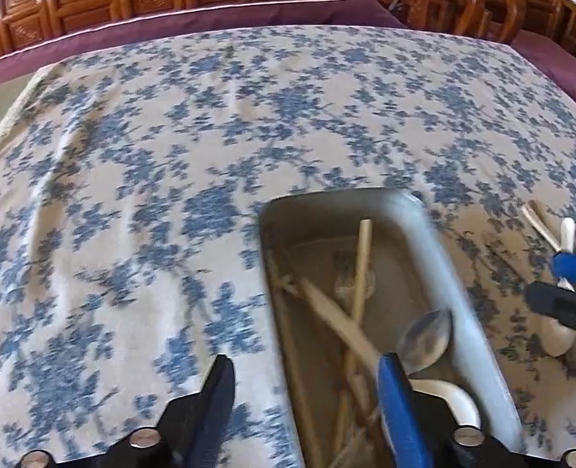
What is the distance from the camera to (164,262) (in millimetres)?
296

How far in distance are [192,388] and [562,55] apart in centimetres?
152.3

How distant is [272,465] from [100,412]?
0.119 metres

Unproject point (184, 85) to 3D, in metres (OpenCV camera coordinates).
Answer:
(-0.141, -0.203, 0.484)

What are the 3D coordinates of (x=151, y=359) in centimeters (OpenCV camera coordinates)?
(-9.4, 8.4, 24.3)

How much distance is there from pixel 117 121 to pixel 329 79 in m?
0.282

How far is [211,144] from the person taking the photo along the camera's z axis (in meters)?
0.394

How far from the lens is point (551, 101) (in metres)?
0.535

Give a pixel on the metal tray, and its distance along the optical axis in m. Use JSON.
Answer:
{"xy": [437, 275], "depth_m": 0.251}

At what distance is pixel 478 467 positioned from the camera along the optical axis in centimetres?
5.7

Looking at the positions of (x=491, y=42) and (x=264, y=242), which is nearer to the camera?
(x=264, y=242)

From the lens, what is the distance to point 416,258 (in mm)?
284

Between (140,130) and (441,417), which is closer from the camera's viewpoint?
(441,417)

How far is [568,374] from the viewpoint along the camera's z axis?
0.232 meters

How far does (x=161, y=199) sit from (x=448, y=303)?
259 mm

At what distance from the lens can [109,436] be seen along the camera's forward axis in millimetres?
204

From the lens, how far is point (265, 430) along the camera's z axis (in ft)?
0.705

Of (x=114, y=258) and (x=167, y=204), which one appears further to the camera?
(x=167, y=204)
